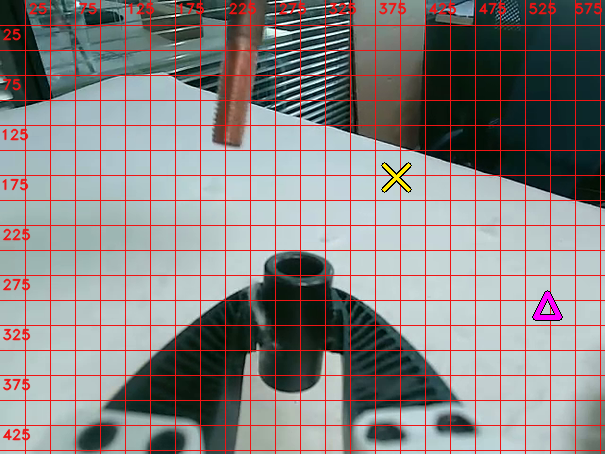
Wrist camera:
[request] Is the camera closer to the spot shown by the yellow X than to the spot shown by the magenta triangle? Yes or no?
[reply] No.
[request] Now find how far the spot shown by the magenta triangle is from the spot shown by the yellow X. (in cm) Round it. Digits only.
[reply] 19
